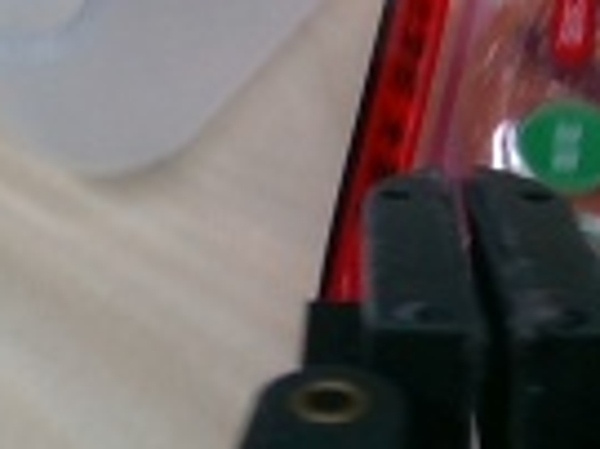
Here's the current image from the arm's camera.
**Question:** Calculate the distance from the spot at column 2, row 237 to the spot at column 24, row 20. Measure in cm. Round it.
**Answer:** ~5 cm

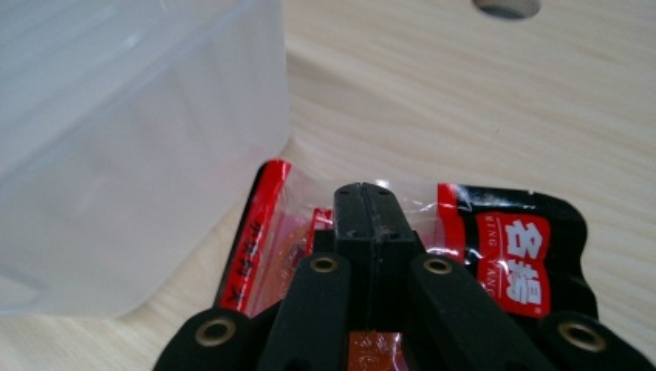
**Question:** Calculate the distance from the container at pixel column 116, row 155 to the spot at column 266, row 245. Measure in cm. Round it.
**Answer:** ~6 cm

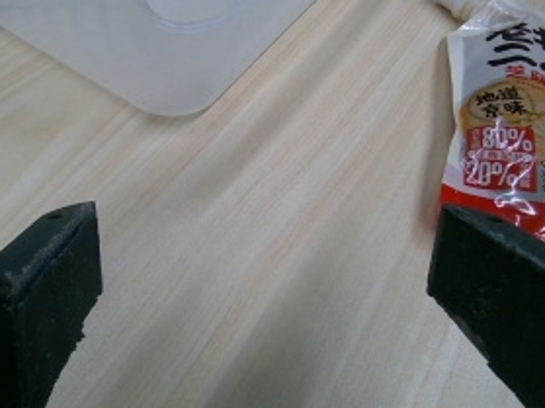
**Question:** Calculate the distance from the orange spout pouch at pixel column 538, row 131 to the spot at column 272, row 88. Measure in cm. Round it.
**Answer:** ~11 cm

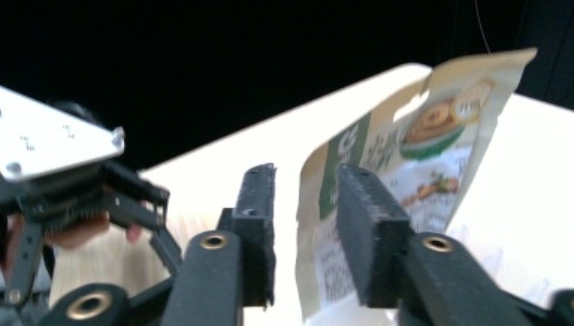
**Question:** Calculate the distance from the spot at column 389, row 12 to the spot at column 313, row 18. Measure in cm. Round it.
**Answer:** ~29 cm

